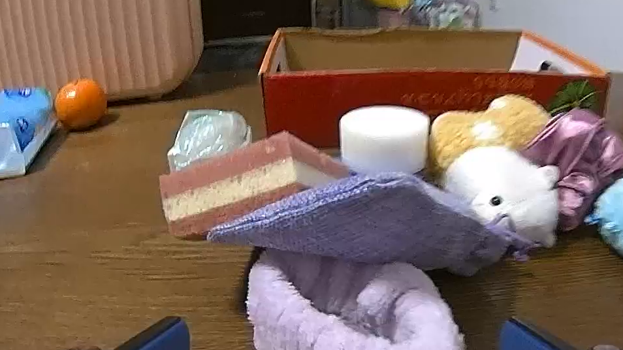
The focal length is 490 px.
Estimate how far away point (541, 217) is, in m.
0.278
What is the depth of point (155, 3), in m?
0.521
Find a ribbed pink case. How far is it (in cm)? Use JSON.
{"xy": [87, 0], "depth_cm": 50.4}
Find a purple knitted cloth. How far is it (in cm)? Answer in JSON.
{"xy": [355, 222], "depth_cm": 17.6}
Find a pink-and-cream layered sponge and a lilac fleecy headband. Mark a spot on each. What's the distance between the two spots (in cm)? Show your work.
Pink-and-cream layered sponge: at (232, 183), depth ~ 21.4 cm
Lilac fleecy headband: at (362, 345), depth ~ 16.5 cm
Difference across the image ~ 8.1 cm
Depth difference = 21.4 - 16.5 = 4.9 cm
Straight-line distance = sqrt(difference across the image**2 + depth difference**2) = sqrt(8.1**2 + 4.9**2) = 9.5 cm
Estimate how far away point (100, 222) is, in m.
0.335
